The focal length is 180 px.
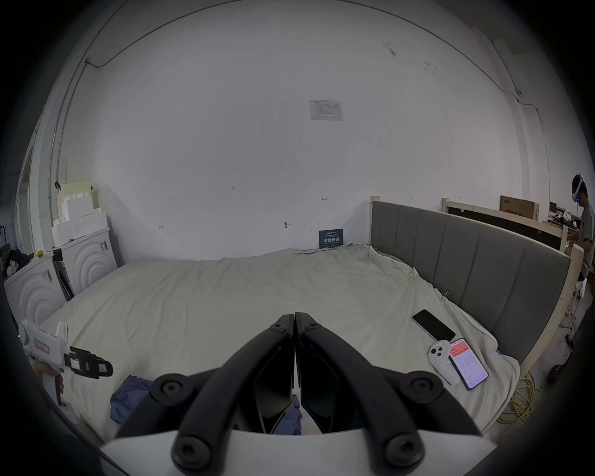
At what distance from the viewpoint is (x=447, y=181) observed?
47.66 inches

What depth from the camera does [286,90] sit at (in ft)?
3.077

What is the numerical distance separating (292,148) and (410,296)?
1059 mm

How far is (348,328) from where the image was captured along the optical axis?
0.465 meters

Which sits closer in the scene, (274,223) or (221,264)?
(221,264)

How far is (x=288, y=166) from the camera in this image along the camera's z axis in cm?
109.5

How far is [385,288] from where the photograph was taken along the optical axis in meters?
0.619

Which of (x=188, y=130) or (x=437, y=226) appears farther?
(x=188, y=130)

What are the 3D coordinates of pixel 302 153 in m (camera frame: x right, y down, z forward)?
(0.031, -0.562, 1.079)

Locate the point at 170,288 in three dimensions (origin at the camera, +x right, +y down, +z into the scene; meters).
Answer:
(-0.646, 0.251, 0.719)

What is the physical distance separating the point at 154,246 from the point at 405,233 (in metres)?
1.742

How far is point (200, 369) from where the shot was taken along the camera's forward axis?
33.4 centimetres

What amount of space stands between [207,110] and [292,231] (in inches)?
42.79

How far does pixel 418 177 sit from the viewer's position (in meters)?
1.183

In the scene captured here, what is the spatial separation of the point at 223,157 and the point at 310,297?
3.331 feet

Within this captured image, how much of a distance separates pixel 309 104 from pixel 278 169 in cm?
52.2

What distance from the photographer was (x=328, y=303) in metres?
0.596

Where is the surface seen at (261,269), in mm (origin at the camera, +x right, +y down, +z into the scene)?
(-195, 167, 926)

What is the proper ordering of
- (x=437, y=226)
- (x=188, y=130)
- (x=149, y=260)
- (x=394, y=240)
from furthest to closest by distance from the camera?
1. (x=149, y=260)
2. (x=188, y=130)
3. (x=394, y=240)
4. (x=437, y=226)

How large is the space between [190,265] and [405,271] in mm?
1234

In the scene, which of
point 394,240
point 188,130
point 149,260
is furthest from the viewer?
point 149,260

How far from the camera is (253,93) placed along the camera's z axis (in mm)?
925
